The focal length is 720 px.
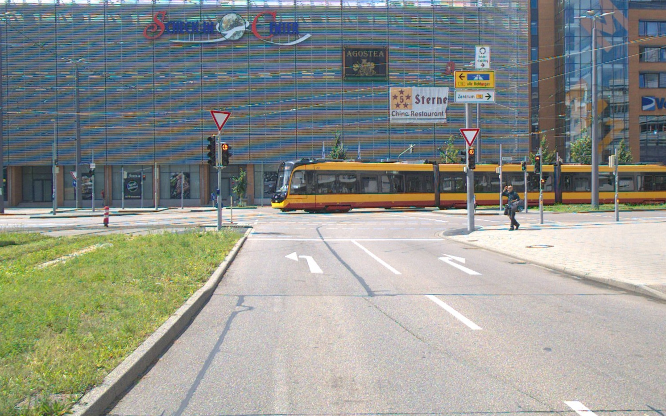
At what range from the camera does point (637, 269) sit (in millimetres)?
13760

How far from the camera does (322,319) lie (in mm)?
9020

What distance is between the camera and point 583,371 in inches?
250

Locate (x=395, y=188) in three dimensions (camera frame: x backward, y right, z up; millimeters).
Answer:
(-52029, 4532, 1338)

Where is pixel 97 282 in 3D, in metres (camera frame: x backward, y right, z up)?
(-11.72, -3.78, -1.14)

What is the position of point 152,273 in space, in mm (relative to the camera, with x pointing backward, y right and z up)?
(-12654, -3131, -1086)

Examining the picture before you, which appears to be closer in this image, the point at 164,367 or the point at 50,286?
the point at 164,367

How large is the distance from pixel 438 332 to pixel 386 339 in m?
0.76

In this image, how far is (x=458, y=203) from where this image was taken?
2152 inches

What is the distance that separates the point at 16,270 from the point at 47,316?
4.41m

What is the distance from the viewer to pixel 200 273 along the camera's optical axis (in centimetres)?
1262

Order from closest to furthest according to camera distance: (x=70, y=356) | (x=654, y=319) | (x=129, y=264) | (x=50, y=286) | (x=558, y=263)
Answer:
(x=70, y=356)
(x=654, y=319)
(x=50, y=286)
(x=129, y=264)
(x=558, y=263)

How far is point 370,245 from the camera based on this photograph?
21.6 m

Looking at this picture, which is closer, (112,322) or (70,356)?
(70,356)

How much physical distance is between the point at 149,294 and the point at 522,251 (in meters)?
11.6

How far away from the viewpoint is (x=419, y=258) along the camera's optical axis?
1745cm

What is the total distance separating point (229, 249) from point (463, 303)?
8989 mm

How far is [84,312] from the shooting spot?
8.77 metres

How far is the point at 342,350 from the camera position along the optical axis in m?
7.18

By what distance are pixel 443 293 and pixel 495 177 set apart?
1901 inches

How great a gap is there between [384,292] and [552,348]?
4.42 m

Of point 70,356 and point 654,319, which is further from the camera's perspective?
point 654,319

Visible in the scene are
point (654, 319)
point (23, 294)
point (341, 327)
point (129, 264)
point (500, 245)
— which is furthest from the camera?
point (500, 245)
